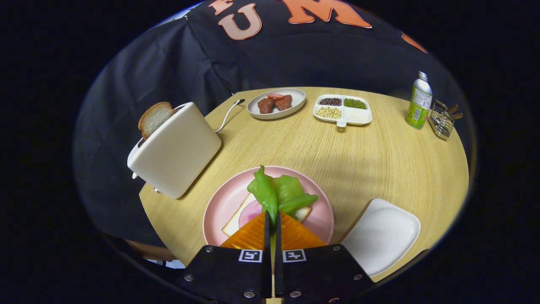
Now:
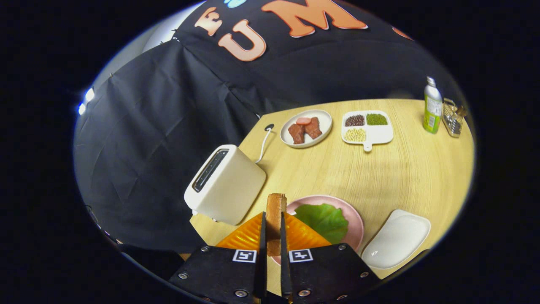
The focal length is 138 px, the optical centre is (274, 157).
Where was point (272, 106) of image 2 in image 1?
[249, 86]
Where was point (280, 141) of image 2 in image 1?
[246, 113]
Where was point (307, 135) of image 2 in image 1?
[276, 108]
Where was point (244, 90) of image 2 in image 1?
[226, 67]
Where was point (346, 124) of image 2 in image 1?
[320, 103]
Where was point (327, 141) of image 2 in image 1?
[297, 115]
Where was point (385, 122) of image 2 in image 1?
[364, 107]
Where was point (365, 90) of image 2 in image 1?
[349, 81]
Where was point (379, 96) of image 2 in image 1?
[363, 89]
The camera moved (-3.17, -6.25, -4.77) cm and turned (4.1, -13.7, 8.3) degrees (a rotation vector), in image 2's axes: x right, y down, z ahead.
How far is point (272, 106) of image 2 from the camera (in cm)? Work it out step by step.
In image 1: (249, 86)
Lens distortion: too large to triangulate
Estimated depth ≈ 100.6 cm
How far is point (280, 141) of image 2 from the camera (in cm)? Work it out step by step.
In image 1: (246, 113)
Lens distortion: too large to triangulate
Estimated depth ≈ 53.2 cm
